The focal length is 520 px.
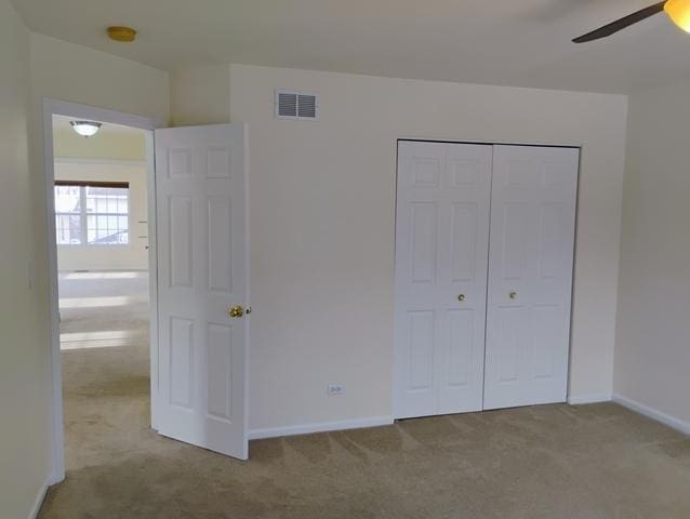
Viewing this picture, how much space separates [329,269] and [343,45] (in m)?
1.43

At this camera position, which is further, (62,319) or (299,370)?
(62,319)

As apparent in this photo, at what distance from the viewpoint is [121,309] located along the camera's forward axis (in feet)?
24.7

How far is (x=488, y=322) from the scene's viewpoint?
400cm

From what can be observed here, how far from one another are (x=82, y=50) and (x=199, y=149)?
2.65 ft

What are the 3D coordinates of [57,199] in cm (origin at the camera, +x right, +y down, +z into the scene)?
(-601, -126, 1097)

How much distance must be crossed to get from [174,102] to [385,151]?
144 centimetres

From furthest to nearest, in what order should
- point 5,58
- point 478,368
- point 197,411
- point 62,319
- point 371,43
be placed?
point 62,319, point 478,368, point 197,411, point 371,43, point 5,58

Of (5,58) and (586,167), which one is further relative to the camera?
(586,167)

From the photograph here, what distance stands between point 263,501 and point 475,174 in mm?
2592

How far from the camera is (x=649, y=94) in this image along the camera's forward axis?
389 cm

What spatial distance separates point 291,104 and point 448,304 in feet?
5.96

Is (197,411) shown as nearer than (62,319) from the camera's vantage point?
Yes

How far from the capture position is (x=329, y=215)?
11.6 feet

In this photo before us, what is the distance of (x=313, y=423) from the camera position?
3.63 metres

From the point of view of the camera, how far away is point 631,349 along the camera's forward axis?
163 inches

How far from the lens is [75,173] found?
10977 mm

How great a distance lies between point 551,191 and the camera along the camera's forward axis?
13.2 ft

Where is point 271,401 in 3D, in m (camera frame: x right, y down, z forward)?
(-0.49, 0.96, 3.54)

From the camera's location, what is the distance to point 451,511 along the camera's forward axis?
8.86 ft

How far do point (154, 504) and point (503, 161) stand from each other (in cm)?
318

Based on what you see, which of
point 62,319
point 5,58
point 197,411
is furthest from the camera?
point 62,319

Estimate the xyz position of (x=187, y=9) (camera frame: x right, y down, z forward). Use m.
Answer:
(-0.71, -1.13, 2.37)
